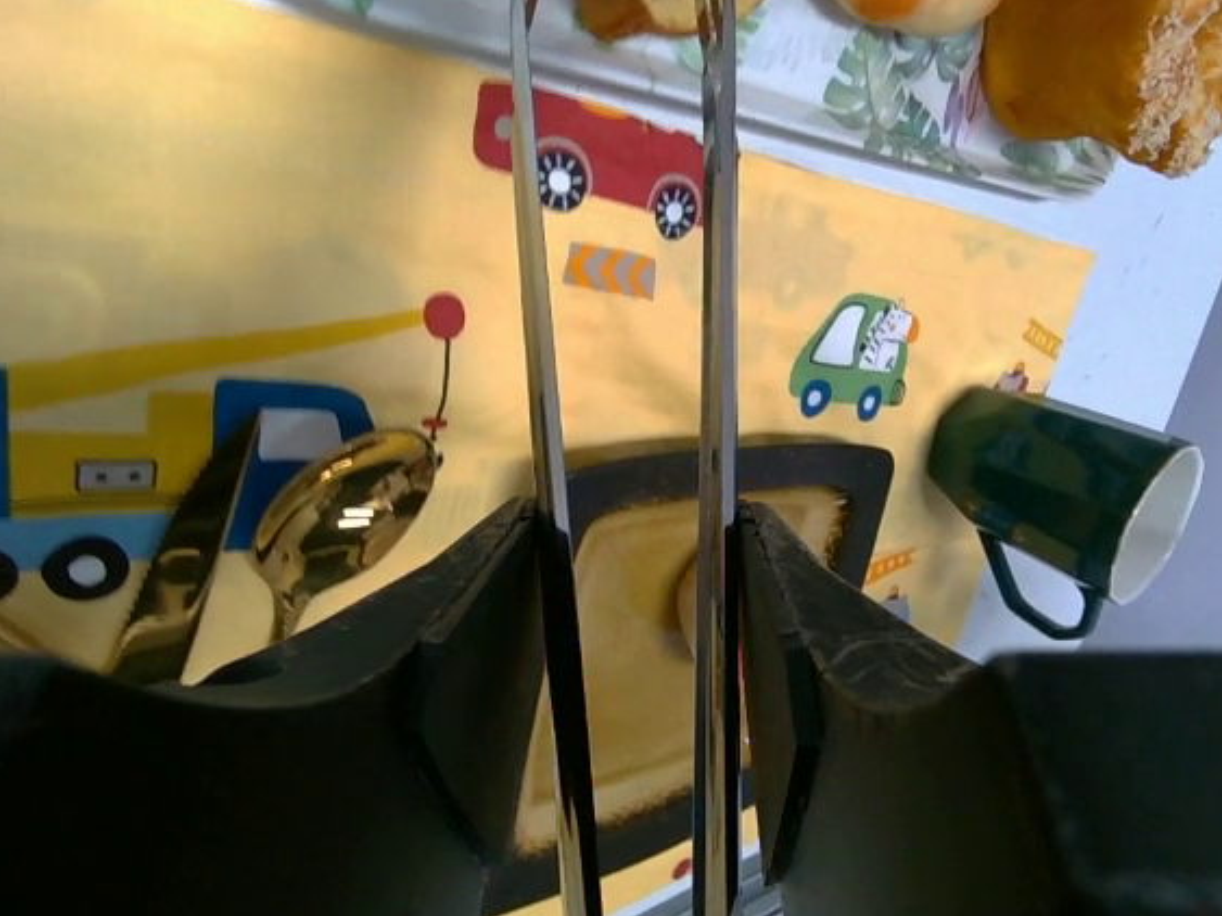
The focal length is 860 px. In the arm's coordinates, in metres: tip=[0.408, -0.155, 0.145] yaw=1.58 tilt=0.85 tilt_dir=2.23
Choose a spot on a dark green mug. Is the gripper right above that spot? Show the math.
Dark green mug: pixel (1055, 489)
Where the gripper would land: (351, 349)
Error right in the picture ≈ 0.290 m
Error up in the picture ≈ -0.116 m
Picture right, in the arm's axes = (cos(yaw), sin(yaw)) = (cos(1.58), sin(1.58)) = (-0.009, 1.000)
Picture up, in the arm's axes = (-sin(yaw), cos(yaw)) = (-1.000, -0.009)
Move = error right × picture right + error up × picture up = 0.290 × (-0.009, 1.000) + (-0.116) × (-1.000, -0.009) = (0.113, 0.291) m
New position = tip + move = (0.408, -0.155) + (0.113, 0.291) = (0.521, 0.136) m
Length of the move = √(0.113² + 0.291²) = 0.312 m
Lined up (within 0.02 m)? 0.312 ≥ 0.02, so no
